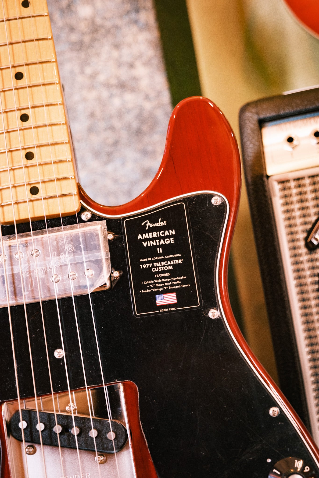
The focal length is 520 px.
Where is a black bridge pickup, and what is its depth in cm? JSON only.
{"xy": [69, 431], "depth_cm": 30.9}
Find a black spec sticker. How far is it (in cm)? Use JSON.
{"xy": [161, 261], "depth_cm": 32.6}
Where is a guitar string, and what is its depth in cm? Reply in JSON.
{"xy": [76, 325], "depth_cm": 32.1}
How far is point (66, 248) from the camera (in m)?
0.329
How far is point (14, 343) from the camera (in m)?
0.321
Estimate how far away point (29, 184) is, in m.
0.338
